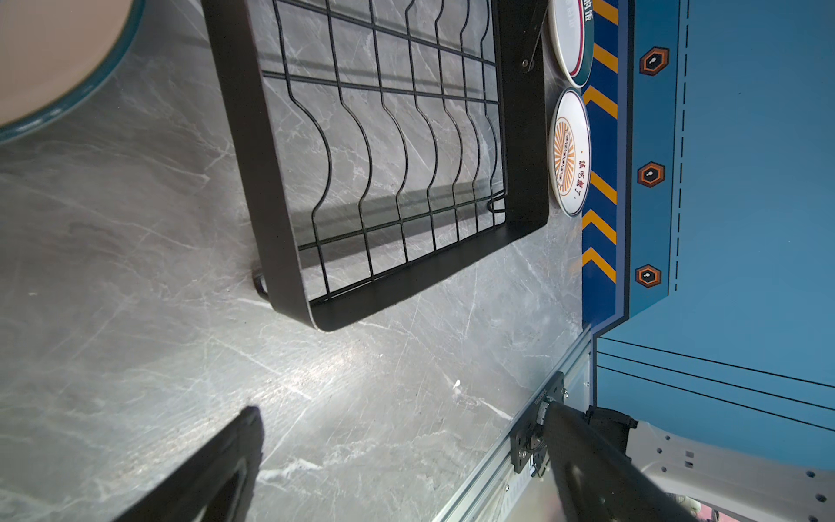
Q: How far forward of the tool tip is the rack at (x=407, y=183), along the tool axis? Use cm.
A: Looks like 19.4 cm.
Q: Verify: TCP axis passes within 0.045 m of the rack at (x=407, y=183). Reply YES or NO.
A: YES
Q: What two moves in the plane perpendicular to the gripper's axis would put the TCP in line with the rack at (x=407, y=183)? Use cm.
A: You'd move 0.1 cm to the left and 2.5 cm up.
